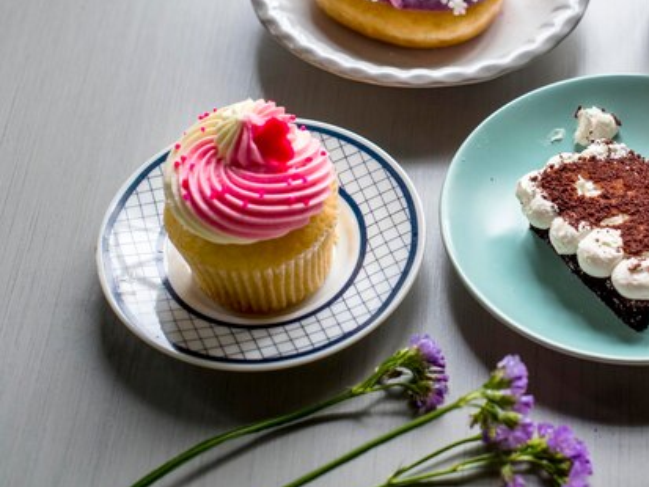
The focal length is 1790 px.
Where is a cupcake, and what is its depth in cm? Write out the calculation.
Position in the image: (252, 206)
Edge pixels: (231, 104), (274, 311)
Size in pixels = √((274 − 231)² + (311 − 104)²) = 211 px
Actual size ≈ 8.3 cm
Distance from the camera = focal length × actual size / size in pixels = 1790 × 8.3 / 211 = 70.4 cm
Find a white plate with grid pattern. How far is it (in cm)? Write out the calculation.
Position in the image: (293, 330)
Edge pixels: (107, 299), (421, 239)
Size in pixels = √((421 − 107)² + (299 − 239)²) = 320 px
Actual size ≈ 13.0 cm
Distance from the camera = focal length × actual size / size in pixels = 1790 × 13.0 / 320 = 72.7 cm
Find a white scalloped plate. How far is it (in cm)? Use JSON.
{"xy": [469, 62], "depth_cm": 83.2}
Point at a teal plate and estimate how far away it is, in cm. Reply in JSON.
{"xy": [535, 266], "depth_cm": 73.7}
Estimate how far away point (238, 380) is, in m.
0.710
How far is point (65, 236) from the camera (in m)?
0.764
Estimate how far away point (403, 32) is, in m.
0.823
